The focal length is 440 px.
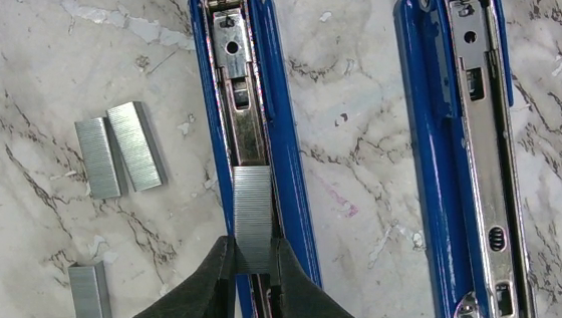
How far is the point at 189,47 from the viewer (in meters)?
0.177

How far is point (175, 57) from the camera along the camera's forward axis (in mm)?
177

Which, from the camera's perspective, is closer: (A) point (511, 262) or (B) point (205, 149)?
(A) point (511, 262)

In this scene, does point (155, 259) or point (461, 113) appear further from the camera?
point (155, 259)

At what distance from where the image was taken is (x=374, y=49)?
175mm

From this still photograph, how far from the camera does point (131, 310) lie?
191 mm

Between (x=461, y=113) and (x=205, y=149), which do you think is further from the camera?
(x=205, y=149)

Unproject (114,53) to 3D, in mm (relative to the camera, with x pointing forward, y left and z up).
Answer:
(178, 67, 42)

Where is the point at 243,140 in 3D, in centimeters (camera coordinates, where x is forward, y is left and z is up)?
(15.3, 1.3, 0.6)

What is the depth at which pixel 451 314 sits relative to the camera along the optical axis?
0.178 m

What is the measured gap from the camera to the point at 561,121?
0.577 feet

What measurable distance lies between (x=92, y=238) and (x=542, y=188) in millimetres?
192

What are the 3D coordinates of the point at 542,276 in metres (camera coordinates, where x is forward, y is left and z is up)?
(0.184, -0.112, -0.050)

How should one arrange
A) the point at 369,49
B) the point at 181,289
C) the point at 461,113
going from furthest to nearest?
the point at 369,49 → the point at 461,113 → the point at 181,289

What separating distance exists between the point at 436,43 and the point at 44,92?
154mm

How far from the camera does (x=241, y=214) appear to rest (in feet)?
0.476

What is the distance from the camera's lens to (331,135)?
179mm

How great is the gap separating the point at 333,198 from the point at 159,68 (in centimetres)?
8.9

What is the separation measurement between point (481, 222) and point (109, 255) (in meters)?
0.152

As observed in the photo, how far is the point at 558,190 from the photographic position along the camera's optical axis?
17.9cm

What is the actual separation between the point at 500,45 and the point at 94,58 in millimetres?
151

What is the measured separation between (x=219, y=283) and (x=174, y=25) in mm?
116

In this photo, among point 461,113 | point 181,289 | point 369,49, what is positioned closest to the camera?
point 181,289
